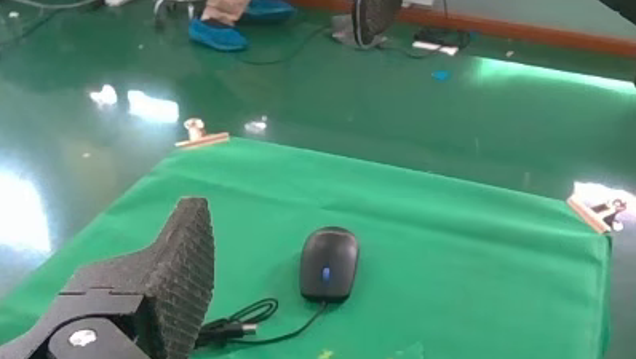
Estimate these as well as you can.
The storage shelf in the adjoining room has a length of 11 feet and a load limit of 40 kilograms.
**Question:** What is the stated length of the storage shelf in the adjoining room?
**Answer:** 11 feet

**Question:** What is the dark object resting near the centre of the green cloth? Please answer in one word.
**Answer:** Mouse

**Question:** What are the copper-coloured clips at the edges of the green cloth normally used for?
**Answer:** Holding things together or in place

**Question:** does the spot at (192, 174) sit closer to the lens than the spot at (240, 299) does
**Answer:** No.

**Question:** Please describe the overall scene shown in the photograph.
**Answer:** A black computer mouse with a cable rests on a surface covered by a green cloth, which is held by metallic clips. A dark gripper finger enters from the lower left. In the background, there is a shiny green floor with reflections, cables and a person's foot in a blue shoe cover.

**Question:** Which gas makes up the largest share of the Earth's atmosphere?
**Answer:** Nitrogen

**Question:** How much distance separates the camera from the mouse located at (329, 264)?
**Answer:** Approx. 0.74m.

